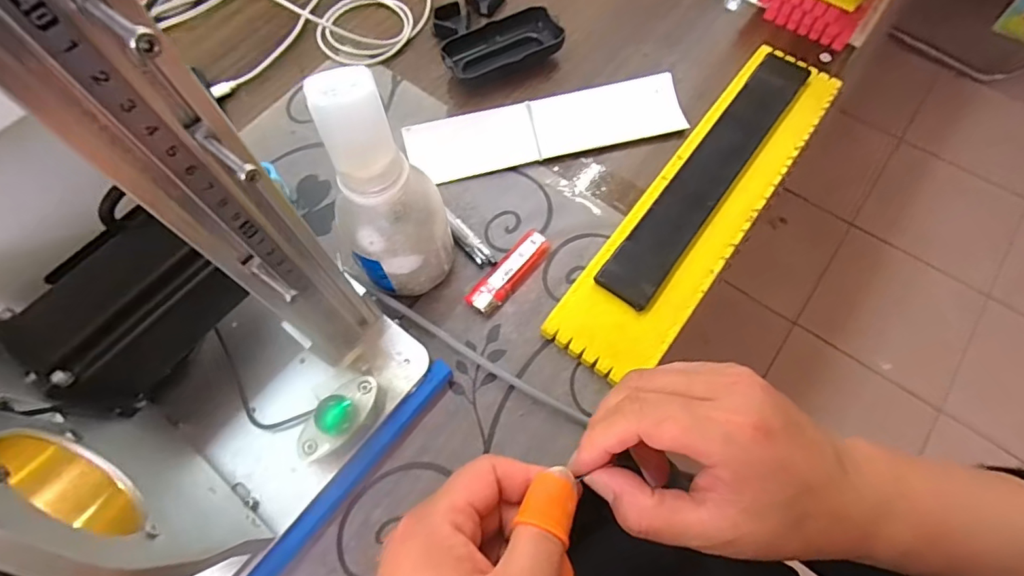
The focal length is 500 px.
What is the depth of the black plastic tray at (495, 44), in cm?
47.1
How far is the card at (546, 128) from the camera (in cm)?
43.8
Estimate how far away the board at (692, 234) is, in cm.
40.4
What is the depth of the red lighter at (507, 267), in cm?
38.6
